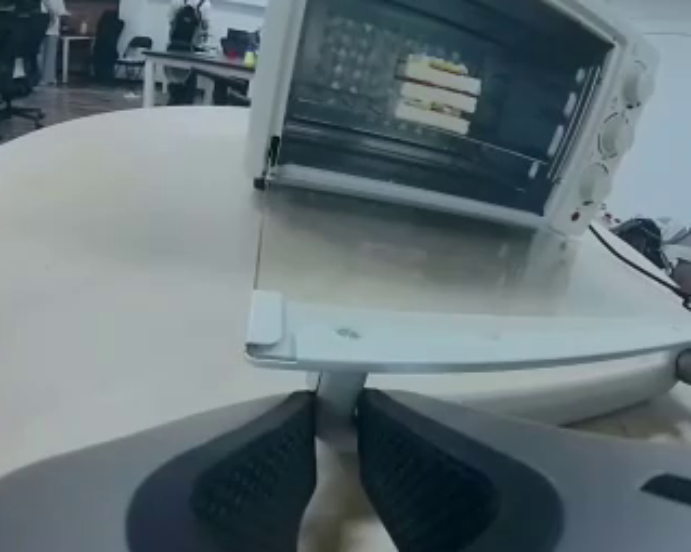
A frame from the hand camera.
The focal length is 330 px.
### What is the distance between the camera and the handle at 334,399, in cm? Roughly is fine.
~11 cm

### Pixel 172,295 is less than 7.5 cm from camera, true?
no

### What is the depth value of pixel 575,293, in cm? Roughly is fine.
~30 cm

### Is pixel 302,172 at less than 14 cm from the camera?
no

